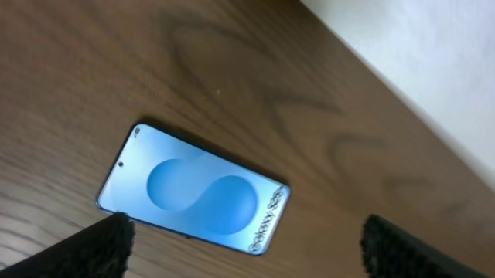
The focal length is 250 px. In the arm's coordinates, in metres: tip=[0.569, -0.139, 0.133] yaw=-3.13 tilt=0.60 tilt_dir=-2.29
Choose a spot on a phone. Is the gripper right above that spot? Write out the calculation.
Phone: at (182, 190)
Spot straight below the gripper: (185, 176)
Gap right in the picture ≈ -0.002 m
Gap up in the picture ≈ -0.012 m
Picture right, in the arm's axes = (cos(yaw), sin(yaw)) = (cos(-3.13), sin(-3.13)) = (-1.000, -0.012)
Picture up, in the arm's axes = (-sin(yaw), cos(yaw)) = (0.012, -1.000)
Move = gap right × picture right + gap up × picture up = -0.002 × (-1.000, -0.012) + (-0.012) × (0.012, -1.000) = (0.002, 0.012) m
Target = tip + move = (0.569, -0.139) + (0.002, 0.012) = (0.571, -0.127) m
Length of the move = √(0.002² + 0.012²) = 0.012 m
Lined up (within 0.02 m)? 0.012 < 0.02, so yes
